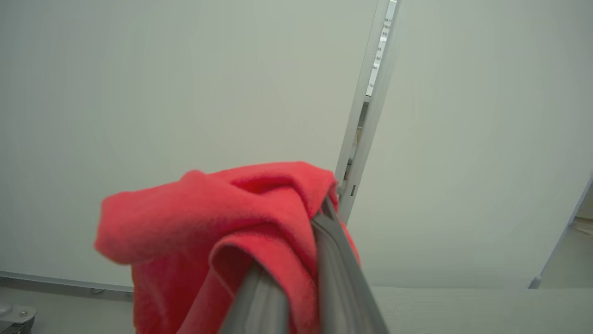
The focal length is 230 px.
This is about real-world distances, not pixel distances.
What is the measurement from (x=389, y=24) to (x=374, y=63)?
0.103 metres

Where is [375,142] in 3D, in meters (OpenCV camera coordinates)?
(0.229, -0.069, 0.656)

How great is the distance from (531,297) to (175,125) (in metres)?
0.985

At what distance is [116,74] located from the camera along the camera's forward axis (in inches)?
20.07

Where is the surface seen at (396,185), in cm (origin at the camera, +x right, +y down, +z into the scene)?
(30.9, 5.7, 69.8)

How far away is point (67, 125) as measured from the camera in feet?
1.717

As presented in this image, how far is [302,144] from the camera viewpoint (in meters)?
0.628

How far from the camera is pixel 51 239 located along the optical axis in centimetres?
58.3

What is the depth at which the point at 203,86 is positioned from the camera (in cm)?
55.0

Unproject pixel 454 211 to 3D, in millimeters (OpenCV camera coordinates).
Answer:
(531, 151, 751)

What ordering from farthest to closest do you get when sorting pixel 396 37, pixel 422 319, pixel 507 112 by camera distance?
pixel 507 112 > pixel 396 37 > pixel 422 319

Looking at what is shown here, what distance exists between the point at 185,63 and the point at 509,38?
2.954ft

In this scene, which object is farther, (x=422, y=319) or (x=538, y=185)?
(x=538, y=185)

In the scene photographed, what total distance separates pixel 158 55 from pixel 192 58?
7.6 cm

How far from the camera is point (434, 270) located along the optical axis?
2.636 feet

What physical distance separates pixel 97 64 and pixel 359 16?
24.98 inches

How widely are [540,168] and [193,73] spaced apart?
1.146 meters

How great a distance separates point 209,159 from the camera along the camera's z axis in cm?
59.8

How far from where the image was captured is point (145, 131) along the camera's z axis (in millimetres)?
556

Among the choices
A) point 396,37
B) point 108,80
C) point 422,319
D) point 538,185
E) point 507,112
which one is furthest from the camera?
point 538,185

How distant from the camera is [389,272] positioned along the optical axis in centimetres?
77.8

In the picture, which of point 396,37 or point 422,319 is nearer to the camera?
point 422,319
